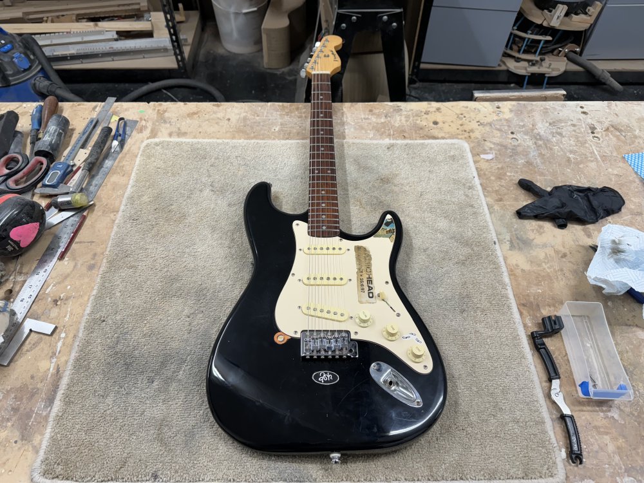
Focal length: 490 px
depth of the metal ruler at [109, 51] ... 163.6 centimeters.
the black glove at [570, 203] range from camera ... 95.1 centimeters.
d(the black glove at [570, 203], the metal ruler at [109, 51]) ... 147.8 centimeters.
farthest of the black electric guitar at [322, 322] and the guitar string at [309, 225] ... The guitar string.
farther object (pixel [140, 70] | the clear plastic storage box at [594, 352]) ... Pixel [140, 70].
